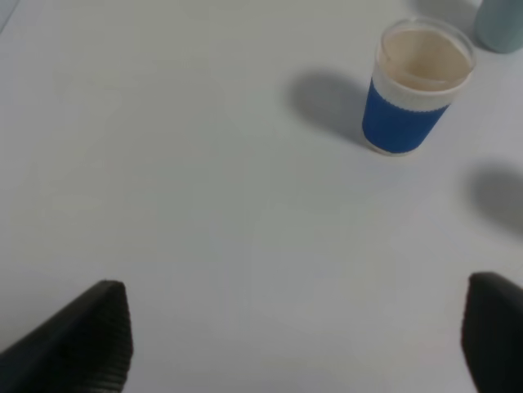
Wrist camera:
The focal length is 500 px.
### In the real world, how wide is the blue-sleeved cup located at (426, 61)? Measure in cm. A rough figure will do.
6 centimetres

### Figure out the length of the blue-sleeved cup located at (426, 61). Measure in cm. A rough figure will do.
11 centimetres

### I'd like the distance from the camera to the blue-sleeved cup located at (426, 61). Measure in cm. A rough figure will do.
38 centimetres

